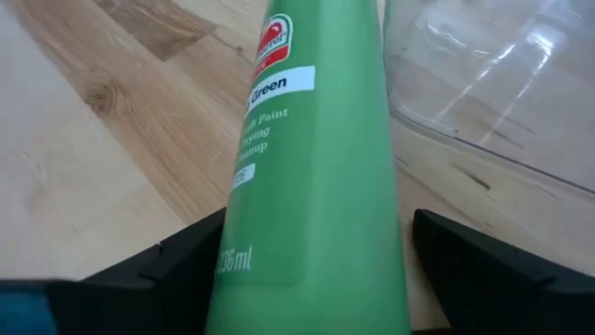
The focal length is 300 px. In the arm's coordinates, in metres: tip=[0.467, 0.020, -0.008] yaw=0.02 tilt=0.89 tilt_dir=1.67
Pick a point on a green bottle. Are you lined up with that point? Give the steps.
Green bottle: at (310, 274)
Spot straight below the gripper: (326, 220)
Gap right in the image ≈ -0.005 m
Gap up in the image ≈ -0.026 m
Image right, in the arm's axes = (cos(yaw), sin(yaw)) = (cos(0.02), sin(0.02)) = (1.000, 0.020)
Image up, in the arm's axes = (-sin(yaw), cos(yaw)) = (-0.020, 1.000)
Move = gap right × image right + gap up × image up = -0.005 × (1.000, 0.020) + (-0.026) × (-0.020, 1.000) = (-0.004, -0.026) m
Target = tip + move = (0.467, 0.020) + (-0.004, -0.026) = (0.463, -0.006) m
Distance to move = √((-0.004)² + (-0.026)²) = 0.026 m
Lined up (within 0.02 m)? 0.026 ≥ 0.02, so no
